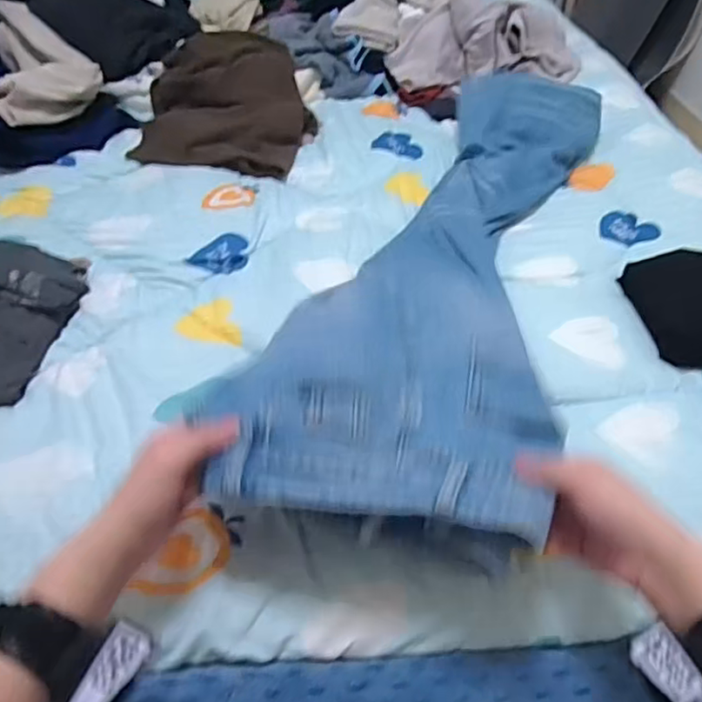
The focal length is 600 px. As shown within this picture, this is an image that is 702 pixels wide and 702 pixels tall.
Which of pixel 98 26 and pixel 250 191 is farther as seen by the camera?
pixel 98 26

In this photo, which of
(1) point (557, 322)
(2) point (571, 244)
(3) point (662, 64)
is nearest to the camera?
(1) point (557, 322)

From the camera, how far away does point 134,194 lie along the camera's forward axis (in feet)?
3.001

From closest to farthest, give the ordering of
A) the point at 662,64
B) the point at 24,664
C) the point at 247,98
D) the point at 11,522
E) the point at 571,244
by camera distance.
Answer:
1. the point at 24,664
2. the point at 11,522
3. the point at 571,244
4. the point at 247,98
5. the point at 662,64

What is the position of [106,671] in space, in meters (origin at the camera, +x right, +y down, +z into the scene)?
(-0.148, 0.195, 0.358)

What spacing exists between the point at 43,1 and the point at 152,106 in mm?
236

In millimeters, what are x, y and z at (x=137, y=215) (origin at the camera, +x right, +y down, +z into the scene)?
(-300, -190, 876)

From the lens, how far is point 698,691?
32.0cm

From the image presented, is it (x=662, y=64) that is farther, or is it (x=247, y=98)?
(x=662, y=64)

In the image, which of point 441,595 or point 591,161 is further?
point 591,161

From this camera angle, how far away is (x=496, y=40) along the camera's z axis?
45.26 inches

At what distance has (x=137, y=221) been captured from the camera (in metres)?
0.866

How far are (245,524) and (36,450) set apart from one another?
0.220 metres

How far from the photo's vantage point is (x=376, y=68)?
3.813 ft

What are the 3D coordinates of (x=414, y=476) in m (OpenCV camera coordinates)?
(0.047, 0.092, 0.431)

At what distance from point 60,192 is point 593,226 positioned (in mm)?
777

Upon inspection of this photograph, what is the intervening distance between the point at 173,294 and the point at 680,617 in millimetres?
628

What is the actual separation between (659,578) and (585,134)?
81.5cm

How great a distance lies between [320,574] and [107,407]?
0.278 m

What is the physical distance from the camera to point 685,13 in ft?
6.726

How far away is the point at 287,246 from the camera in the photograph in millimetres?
807

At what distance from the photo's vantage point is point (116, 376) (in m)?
0.631

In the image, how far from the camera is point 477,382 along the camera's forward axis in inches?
19.78
